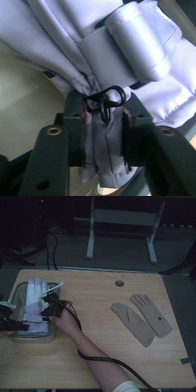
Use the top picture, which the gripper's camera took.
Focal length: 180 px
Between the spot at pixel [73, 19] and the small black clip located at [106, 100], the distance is 0.042 m.
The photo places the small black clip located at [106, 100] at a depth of 0.090 m.
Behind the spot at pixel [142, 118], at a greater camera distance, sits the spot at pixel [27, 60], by 0.026 m.
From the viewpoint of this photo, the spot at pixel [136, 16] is 0.078 m away.
